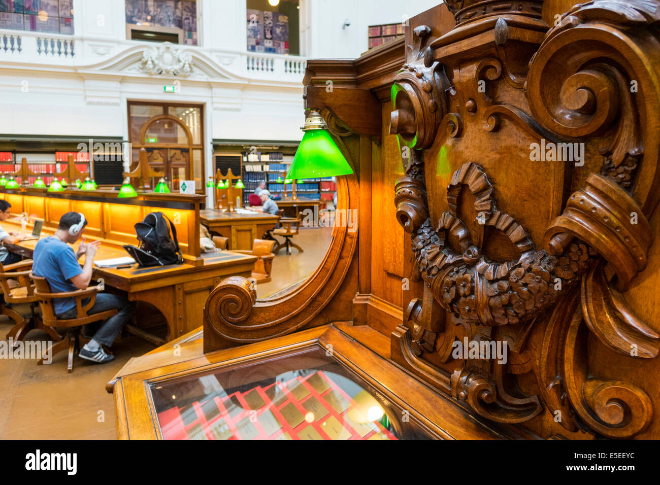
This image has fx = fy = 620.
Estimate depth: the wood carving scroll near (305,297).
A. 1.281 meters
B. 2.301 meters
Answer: B
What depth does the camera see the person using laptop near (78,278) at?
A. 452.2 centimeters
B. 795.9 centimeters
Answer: A
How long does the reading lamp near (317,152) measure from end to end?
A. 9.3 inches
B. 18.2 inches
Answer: A
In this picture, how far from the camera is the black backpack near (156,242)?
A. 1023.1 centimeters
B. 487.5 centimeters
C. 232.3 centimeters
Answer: B
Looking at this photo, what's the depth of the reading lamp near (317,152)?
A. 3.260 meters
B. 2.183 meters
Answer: B
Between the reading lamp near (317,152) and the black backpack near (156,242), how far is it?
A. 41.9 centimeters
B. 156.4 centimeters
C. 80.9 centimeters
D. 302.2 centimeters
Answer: D
